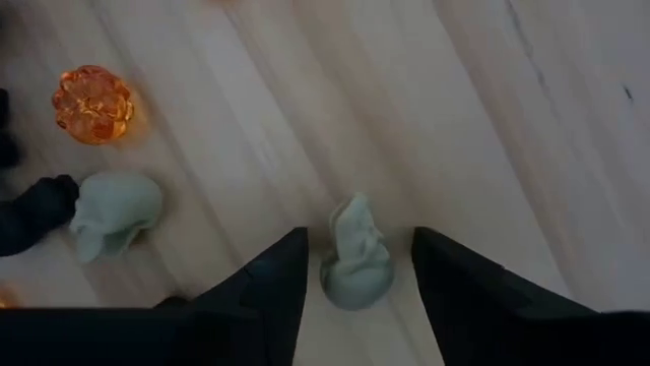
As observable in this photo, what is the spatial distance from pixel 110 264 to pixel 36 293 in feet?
0.098

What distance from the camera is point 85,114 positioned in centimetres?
9.7

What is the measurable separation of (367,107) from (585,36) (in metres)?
0.068

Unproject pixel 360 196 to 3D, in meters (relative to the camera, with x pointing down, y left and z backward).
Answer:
(0.004, -0.010, -0.104)

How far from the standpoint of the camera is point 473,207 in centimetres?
10.4

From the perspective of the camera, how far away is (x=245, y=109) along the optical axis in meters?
0.105

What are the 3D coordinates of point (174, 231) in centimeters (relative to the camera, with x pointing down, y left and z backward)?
(1.5, 5.2, -11.0)

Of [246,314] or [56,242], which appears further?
[56,242]

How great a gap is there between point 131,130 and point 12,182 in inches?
1.82

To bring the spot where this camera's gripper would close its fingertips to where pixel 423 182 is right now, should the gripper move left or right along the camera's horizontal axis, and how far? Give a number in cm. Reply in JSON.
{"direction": "right", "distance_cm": 1.9}

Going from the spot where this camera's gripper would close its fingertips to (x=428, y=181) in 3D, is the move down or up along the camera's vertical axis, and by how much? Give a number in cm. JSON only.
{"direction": "up", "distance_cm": 2.0}

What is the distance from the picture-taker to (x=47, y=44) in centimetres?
10.6

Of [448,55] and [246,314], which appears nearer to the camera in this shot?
[246,314]

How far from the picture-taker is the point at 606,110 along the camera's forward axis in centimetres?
9.9

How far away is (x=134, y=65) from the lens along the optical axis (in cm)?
10.5

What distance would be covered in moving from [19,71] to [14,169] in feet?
0.106

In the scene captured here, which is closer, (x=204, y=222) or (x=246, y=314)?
(x=246, y=314)

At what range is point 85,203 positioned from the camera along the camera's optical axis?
0.313ft

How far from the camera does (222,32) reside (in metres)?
0.103

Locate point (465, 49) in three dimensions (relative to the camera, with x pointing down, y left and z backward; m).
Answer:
(-0.041, -0.041, -0.099)

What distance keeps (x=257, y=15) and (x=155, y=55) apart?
0.035 m

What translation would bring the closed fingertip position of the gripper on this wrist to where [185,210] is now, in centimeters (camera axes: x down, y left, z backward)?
(-1.0, 5.8, 0.0)

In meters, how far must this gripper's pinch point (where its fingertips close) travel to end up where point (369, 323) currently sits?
0.028

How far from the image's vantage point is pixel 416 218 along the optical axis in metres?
0.106

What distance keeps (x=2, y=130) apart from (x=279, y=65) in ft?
0.314
